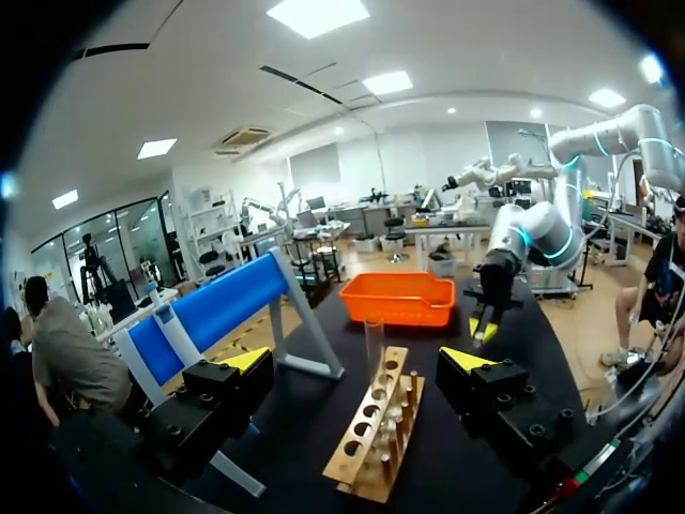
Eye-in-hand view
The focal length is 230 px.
- Where along the depth axis is the rack at (377,433), counting from the camera?
a: 0.3 feet
b: 0.7 feet
c: 0.5 feet
d: 0.2 feet
- b
- Where along the depth axis is the tube at (374,347), counting from the camera?
a: 0.5 feet
b: 1.2 feet
c: 0.8 feet
d: 1.8 feet
- c
- Where along the depth axis is point (299,321), counting from the camera?
a: 7.1 feet
b: 11.6 feet
- a
- Where along the depth axis is point (287,97), counting from the camera?
a: 11.6 feet
b: 7.7 feet
- b
